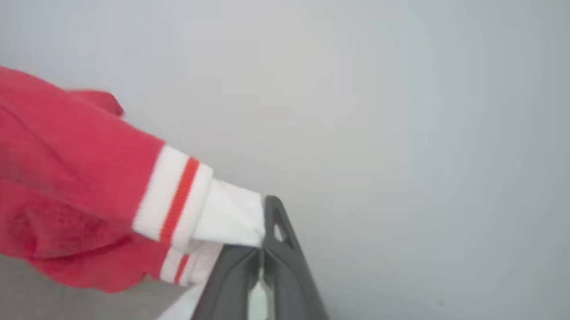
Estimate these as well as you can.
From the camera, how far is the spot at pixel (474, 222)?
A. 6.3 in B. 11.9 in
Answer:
B.
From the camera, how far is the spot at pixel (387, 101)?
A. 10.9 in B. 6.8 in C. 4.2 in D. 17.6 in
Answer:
A.
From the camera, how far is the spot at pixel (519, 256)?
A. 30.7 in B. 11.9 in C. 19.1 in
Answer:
B.
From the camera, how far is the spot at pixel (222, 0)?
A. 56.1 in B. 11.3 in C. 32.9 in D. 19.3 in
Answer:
B.
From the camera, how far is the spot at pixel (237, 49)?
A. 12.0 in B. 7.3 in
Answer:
A.
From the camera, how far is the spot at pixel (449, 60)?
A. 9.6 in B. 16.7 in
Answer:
A.
